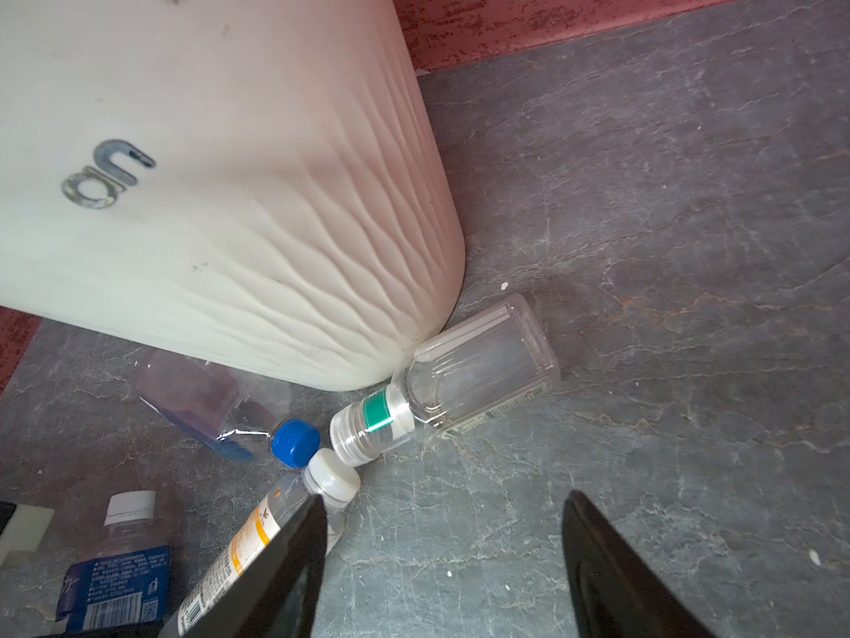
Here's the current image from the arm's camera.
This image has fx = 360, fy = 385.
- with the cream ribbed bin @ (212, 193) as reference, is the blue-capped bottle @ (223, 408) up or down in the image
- down
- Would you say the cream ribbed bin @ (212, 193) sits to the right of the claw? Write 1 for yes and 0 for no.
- 0
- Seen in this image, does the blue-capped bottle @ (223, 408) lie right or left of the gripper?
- left
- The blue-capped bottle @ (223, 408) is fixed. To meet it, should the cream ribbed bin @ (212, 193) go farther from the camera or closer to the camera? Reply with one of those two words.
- farther
